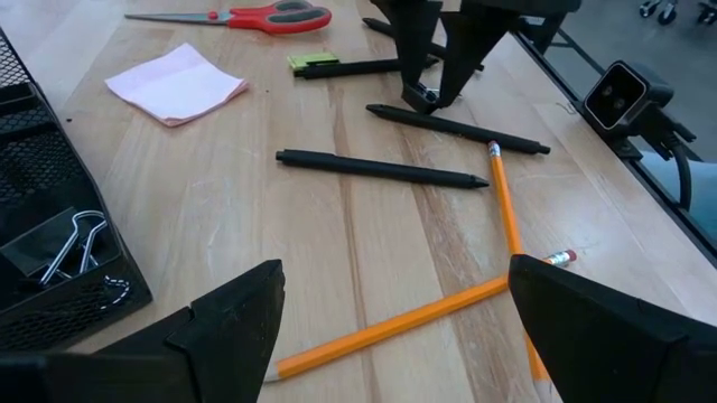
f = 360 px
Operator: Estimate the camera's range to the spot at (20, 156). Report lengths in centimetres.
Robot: 18.3 centimetres
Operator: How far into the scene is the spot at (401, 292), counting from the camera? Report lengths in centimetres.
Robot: 18.7 centimetres
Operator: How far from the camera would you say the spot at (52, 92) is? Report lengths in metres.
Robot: 0.258 metres
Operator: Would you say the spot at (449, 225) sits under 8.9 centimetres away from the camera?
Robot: No
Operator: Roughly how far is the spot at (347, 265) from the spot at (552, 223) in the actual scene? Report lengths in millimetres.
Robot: 139 millimetres
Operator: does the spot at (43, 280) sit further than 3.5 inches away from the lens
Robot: Yes
